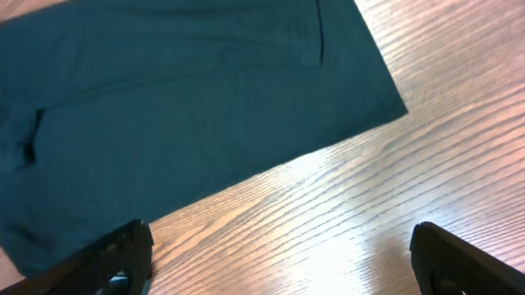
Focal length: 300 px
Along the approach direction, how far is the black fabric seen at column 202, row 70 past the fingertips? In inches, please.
10.7 inches

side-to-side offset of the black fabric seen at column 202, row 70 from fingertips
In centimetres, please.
9.3 centimetres left

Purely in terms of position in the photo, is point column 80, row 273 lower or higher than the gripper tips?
lower

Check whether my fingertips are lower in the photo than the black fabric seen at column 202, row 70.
yes

